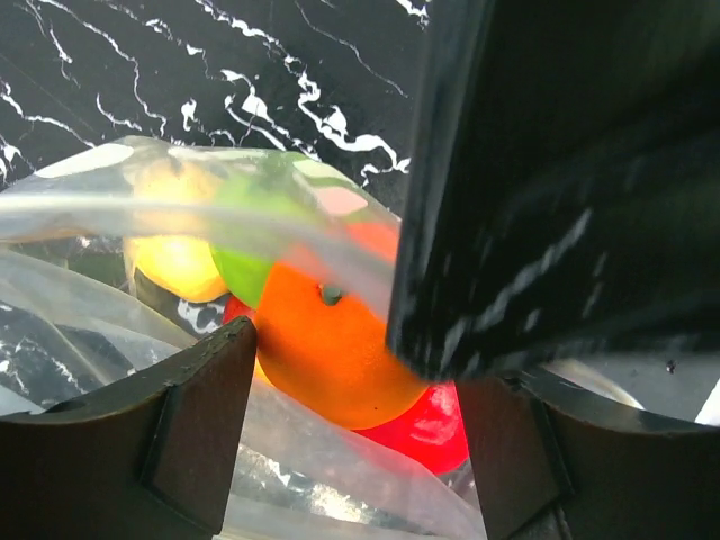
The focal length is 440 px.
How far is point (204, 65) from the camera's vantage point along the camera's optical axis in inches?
12.78

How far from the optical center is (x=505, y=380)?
98 mm

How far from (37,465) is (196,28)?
35.6 cm

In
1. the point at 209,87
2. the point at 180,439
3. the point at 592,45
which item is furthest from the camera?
the point at 209,87

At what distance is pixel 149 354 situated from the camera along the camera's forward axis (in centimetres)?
29.9

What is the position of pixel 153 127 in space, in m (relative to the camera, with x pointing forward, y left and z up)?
(0.317, 0.151, 0.107)

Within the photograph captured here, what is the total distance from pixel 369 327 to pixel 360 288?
13 mm

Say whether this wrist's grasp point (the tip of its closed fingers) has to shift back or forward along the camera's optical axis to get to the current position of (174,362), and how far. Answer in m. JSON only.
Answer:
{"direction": "back", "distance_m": 0.049}

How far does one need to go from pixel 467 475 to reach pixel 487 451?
23.0 centimetres

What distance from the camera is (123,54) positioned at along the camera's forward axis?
1.046 ft

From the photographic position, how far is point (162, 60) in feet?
1.055

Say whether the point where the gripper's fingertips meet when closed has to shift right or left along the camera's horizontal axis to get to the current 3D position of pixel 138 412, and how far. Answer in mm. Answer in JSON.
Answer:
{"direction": "left", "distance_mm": 34}

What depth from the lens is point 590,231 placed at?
4.3cm

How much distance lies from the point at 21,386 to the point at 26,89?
20.8 centimetres

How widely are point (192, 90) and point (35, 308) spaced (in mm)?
189

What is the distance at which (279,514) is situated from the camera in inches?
11.72

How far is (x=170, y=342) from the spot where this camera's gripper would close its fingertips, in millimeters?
203

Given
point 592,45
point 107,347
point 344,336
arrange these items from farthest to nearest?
point 107,347, point 344,336, point 592,45

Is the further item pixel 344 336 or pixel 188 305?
pixel 188 305

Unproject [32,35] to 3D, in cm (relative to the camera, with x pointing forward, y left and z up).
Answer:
(31.3, 23.7, 17.2)

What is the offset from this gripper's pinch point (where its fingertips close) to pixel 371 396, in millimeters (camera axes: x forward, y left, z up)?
(-15, -5, -18)

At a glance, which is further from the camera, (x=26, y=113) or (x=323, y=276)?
(x=26, y=113)

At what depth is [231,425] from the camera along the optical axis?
0.392ft

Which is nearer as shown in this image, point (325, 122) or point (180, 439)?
point (180, 439)

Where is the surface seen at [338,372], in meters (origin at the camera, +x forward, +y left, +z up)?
(0.131, 0.007, -0.030)

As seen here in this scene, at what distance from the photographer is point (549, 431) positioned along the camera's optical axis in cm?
7.6
